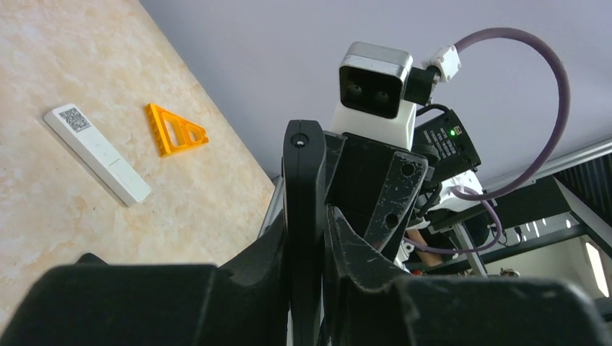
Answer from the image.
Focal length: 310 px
The surface at (42, 52) is at a depth of 16.2 inches.
The surface at (369, 107) is at a depth of 8.6 inches.
The surface at (462, 291) is at a depth of 1.3 inches.
The surface at (523, 215) is at a depth of 36.4 inches.
The surface at (332, 86) is at a depth of 29.7 inches.
The surface at (267, 86) is at a depth of 30.2 inches.
